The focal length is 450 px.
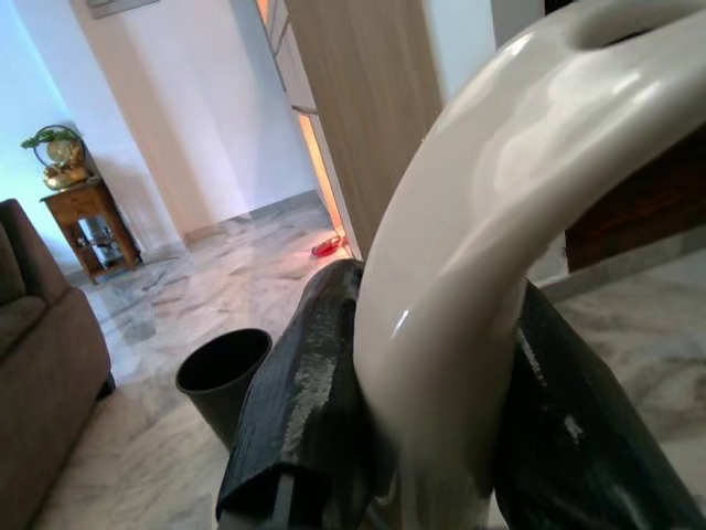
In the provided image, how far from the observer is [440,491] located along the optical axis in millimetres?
64

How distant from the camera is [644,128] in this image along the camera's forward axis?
59 millimetres

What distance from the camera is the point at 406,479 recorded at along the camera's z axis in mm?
64

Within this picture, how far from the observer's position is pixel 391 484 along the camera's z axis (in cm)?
6.5

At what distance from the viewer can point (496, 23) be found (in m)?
1.014

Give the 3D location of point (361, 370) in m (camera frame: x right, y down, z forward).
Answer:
(0.001, 0.016, 0.063)

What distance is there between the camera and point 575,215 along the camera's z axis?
0.070 meters

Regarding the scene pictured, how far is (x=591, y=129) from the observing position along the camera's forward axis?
62mm

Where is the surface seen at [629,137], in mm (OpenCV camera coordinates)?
(37, -16, 60)

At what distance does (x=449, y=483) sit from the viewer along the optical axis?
6.4 centimetres

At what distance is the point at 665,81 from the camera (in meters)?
0.057

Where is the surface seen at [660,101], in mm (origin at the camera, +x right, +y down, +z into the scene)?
(39, -20, 57)
